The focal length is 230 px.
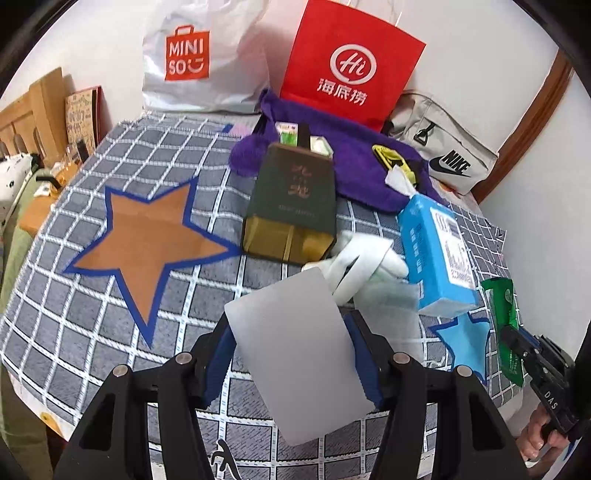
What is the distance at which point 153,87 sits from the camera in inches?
10.71

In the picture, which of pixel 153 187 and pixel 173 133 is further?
pixel 173 133

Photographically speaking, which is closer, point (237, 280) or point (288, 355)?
point (288, 355)

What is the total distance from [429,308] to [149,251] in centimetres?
31.2

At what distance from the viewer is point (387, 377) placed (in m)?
0.066

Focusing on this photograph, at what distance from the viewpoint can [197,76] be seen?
9.98 inches

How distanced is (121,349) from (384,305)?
26.8 cm

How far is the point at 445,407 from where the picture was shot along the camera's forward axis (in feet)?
0.170

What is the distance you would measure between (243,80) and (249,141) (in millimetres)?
156

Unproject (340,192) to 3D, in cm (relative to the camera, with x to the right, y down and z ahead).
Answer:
(6.4, -8.6, 29.1)

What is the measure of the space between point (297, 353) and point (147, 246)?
18.6 cm

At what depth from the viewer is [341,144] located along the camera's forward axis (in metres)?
0.382

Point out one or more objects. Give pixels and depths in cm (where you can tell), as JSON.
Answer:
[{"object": "blue tissue pack", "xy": [436, 251], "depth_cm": 22.7}, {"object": "white Miniso bag", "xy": [196, 55]}, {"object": "purple cloth", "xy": [351, 159], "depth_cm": 36.3}, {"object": "dark green box", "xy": [296, 207], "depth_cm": 18.8}, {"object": "white sponge block", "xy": [299, 355], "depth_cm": 9.5}, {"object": "beige Nike bag", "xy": [443, 148], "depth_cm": 38.8}]

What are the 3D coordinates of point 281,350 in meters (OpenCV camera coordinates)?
(-0.004, 0.041, 0.094)

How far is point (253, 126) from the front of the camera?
1.156 feet

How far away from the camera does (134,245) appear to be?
192 mm

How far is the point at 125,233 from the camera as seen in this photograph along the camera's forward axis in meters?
0.194

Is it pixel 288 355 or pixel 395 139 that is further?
pixel 395 139
